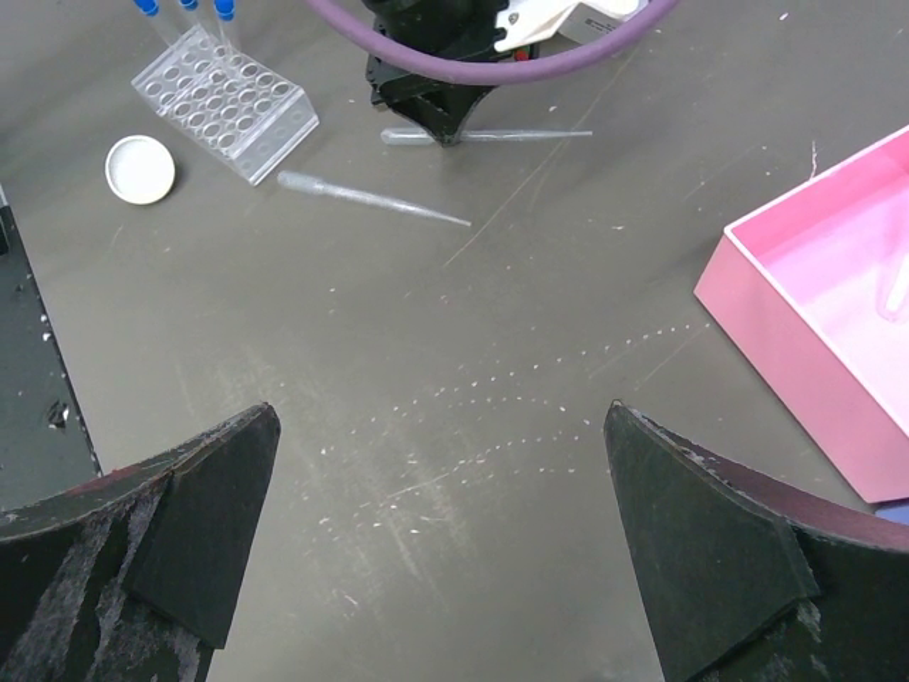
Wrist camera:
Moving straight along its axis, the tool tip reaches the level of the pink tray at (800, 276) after 167 mm.
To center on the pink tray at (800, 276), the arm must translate right.
